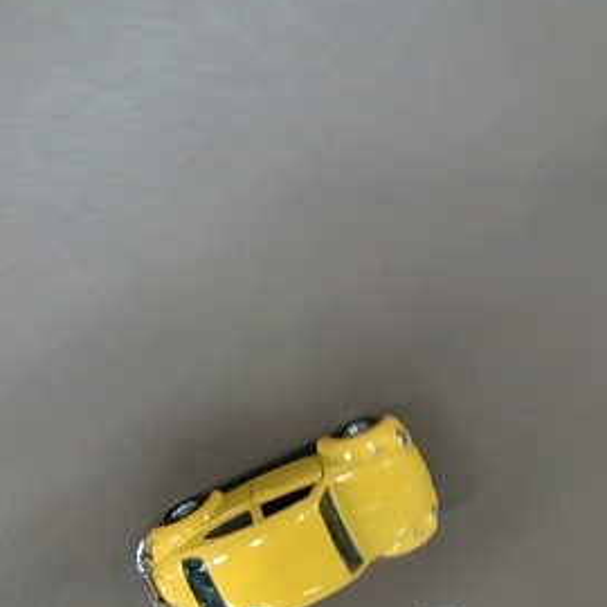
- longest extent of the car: 4.3in
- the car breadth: 1.8in
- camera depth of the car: 11.3in
